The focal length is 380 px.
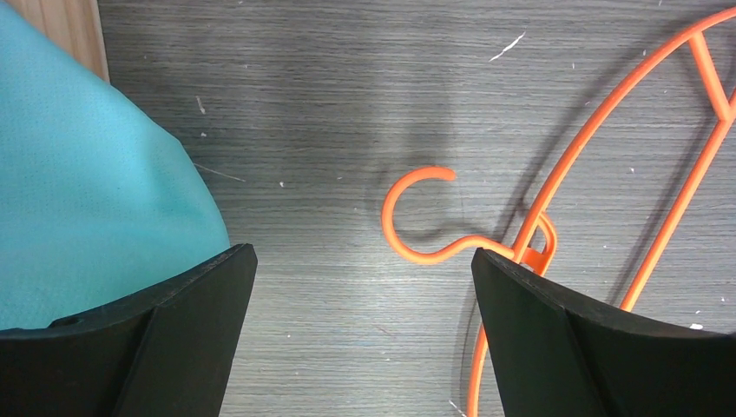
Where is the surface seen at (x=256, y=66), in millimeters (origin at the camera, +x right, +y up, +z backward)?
(-66, 85, -220)

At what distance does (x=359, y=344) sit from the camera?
10.49 inches

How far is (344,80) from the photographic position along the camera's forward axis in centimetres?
22.4

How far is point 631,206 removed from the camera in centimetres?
24.6

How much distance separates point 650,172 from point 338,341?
23.7cm

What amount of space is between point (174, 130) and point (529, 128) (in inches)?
8.65

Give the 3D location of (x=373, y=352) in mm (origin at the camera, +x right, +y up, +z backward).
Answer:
(4, -101, -268)

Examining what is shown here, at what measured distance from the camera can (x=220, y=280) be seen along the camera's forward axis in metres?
0.117

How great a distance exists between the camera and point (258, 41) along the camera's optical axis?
0.217 metres

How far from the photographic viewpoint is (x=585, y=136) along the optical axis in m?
0.219

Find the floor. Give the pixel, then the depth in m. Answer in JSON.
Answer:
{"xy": [365, 269], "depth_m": 0.253}

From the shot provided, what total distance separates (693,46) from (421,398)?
28.4 centimetres

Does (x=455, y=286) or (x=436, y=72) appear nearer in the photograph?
(x=436, y=72)

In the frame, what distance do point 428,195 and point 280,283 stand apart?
0.115 meters

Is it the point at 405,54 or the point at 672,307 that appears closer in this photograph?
the point at 405,54

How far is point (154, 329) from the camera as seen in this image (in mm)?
81

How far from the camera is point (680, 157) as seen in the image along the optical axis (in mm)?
239
